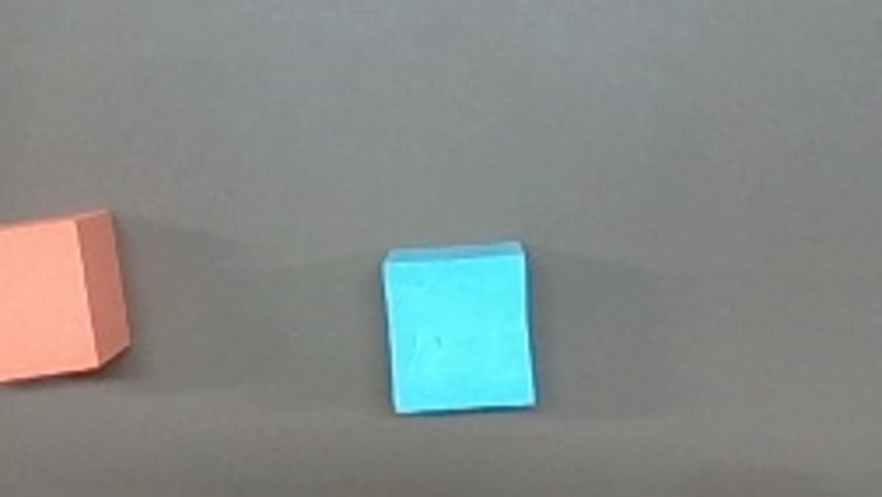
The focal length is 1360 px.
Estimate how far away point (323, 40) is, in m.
0.599
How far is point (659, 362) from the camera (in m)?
0.607
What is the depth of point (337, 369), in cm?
61.4
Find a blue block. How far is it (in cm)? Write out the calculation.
Location: (460, 337)
Opposite edges: (453, 246), (463, 406)
Apparent size = sqrt((463 - 453)^2 + (406 - 246)^2) = 160 px
Physical size: about 6.5 cm
Distance = focal length * physical size / apparent size = 1360 * 6.5 / 160 = 55.2 cm
